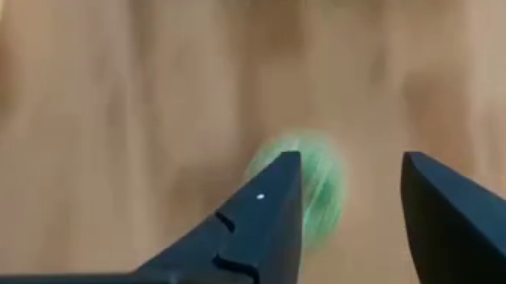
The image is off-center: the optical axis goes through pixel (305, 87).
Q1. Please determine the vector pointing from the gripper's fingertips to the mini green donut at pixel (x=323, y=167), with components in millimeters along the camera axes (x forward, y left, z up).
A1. 122, 5, -19

